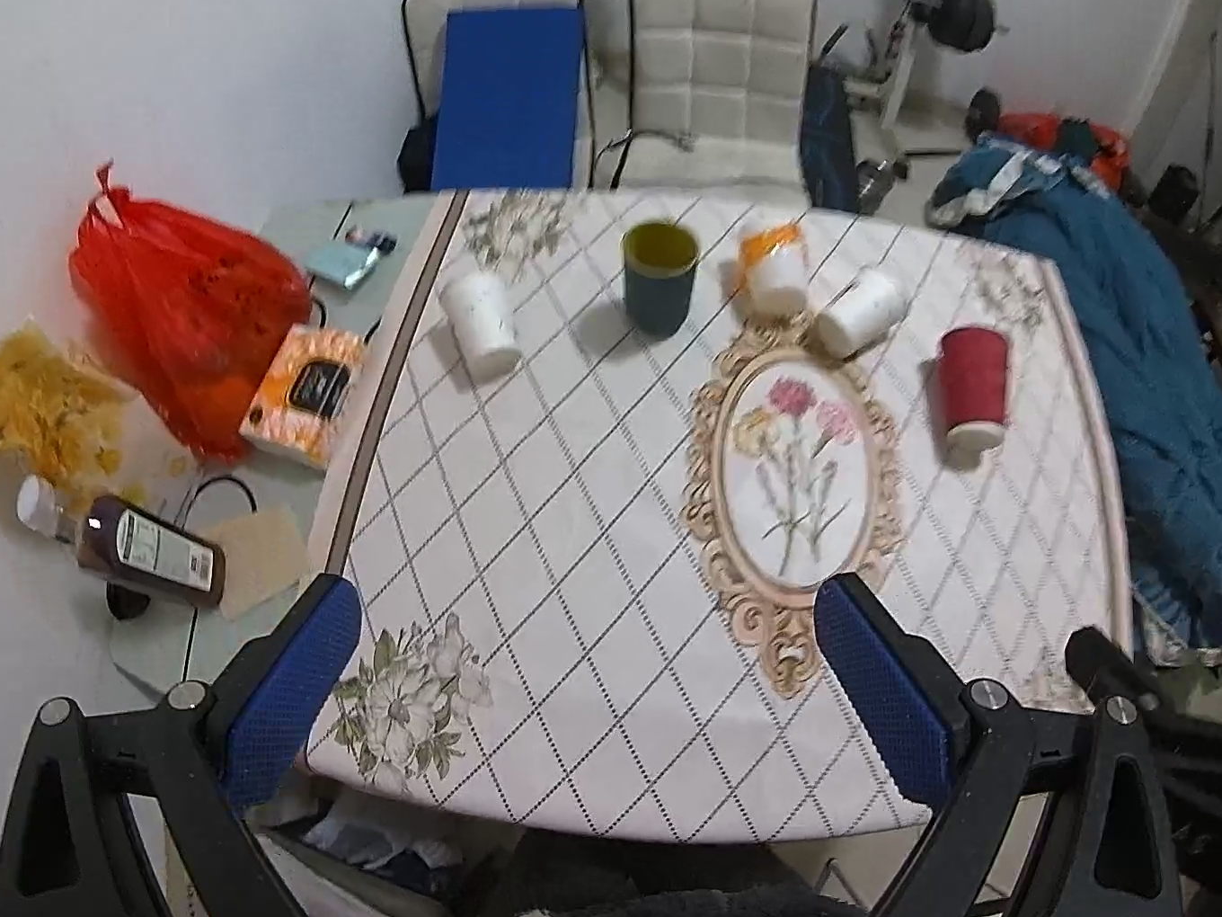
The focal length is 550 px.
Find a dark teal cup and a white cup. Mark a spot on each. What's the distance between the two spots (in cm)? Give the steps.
Dark teal cup: at (659, 275), depth ≈ 46.7 cm
White cup: at (477, 318), depth ≈ 51.0 cm
Offset across the image ≈ 16.9 cm
Depth offset = 51.0 − 46.7 = 4.3 cm
Straight-line distance = √(offset across the image² + depth offset²) = √(16.9² + 4.3²) = 17.4 cm
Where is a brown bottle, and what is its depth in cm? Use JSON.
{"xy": [132, 540], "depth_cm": 33.8}
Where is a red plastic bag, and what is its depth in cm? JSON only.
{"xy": [178, 307], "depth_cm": 43.5}
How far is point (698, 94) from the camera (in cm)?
108.3
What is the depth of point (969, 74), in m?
1.653
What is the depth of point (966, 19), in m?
1.139
